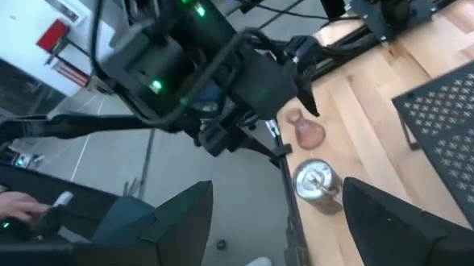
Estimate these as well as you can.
Question: Looking at the image, is the silver holder at (314, 182) situated on the gripper's left or right? Return JSON.
Answer: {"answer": "right"}

